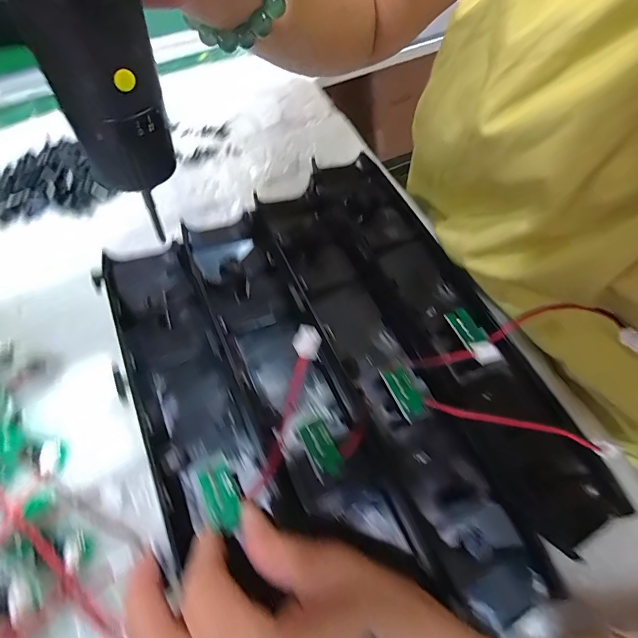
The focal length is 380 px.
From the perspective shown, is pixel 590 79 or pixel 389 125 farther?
pixel 389 125

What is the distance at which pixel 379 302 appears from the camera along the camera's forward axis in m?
0.249

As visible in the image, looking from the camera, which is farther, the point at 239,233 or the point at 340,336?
the point at 239,233

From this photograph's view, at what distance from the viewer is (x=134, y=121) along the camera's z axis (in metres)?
0.128

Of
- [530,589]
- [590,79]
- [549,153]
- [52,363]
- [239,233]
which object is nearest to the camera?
[590,79]

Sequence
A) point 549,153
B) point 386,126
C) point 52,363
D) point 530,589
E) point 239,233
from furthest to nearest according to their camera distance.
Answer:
1. point 386,126
2. point 239,233
3. point 52,363
4. point 530,589
5. point 549,153

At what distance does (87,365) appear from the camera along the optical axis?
9.06 inches

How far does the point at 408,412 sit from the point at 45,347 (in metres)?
0.220

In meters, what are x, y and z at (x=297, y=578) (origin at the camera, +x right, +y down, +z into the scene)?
(-0.008, 0.098, 0.141)

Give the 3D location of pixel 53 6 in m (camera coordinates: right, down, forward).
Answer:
(-0.070, -0.082, 0.098)

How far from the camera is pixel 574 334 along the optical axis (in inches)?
8.15

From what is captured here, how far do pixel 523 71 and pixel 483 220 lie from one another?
73mm

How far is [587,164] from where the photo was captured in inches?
5.17

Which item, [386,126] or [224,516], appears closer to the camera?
[224,516]

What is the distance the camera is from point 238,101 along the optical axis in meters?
0.334

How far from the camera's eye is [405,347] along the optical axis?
23.1 cm

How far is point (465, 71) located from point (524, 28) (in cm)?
3.6

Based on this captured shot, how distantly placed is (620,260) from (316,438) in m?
0.148

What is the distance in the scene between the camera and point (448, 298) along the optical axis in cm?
24.1

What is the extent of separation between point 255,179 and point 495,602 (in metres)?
0.305

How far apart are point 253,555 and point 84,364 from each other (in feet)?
0.506

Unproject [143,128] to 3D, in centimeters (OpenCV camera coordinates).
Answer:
(-6.1, -6.7, 13.1)

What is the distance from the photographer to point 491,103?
0.487ft
